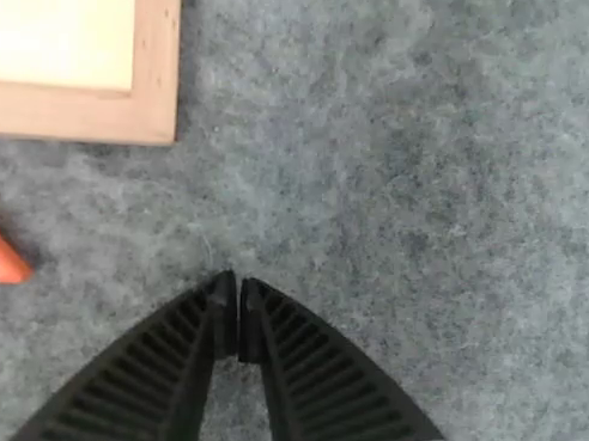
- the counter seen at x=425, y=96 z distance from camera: 14 centimetres.
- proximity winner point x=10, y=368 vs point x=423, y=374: Point x=10, y=368.
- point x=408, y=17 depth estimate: 14 centimetres.
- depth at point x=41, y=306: 12 centimetres.
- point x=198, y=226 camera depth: 12 centimetres.
